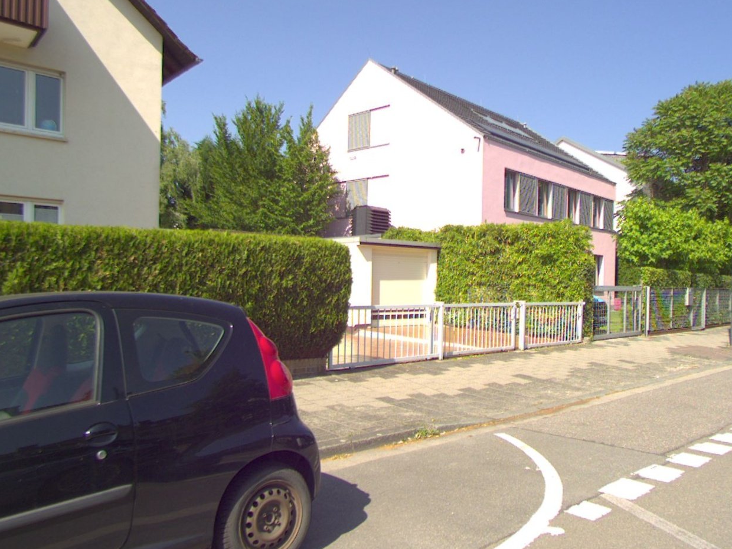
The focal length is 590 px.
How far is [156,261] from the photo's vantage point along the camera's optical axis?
6.92 meters

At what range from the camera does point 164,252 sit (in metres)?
6.95

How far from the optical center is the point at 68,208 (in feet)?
43.5

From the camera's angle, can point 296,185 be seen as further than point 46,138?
Yes

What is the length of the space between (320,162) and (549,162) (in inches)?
389

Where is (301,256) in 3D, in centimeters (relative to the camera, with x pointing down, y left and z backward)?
(-24, 90, -821)

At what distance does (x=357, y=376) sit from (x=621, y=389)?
403 cm

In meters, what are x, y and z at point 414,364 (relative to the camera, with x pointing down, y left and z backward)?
(1.49, -0.84, -10.03)

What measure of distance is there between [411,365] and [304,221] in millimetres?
16995

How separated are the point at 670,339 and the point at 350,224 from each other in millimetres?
14617

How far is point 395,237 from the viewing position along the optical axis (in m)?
19.3

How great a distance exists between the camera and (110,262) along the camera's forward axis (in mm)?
6560

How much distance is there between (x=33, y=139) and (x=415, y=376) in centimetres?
984

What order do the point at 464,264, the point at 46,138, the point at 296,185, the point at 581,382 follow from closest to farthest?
the point at 581,382, the point at 46,138, the point at 464,264, the point at 296,185

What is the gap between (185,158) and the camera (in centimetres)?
3779

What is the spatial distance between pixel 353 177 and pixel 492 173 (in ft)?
22.3

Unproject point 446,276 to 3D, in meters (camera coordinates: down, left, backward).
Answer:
(0.06, -2.44, -17.75)

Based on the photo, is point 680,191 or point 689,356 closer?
point 689,356

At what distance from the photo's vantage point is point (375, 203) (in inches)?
1002

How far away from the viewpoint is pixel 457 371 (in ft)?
31.8

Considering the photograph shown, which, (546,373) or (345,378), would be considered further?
(546,373)

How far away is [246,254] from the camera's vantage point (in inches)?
299

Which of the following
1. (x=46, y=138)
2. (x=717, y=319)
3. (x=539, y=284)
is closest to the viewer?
(x=46, y=138)
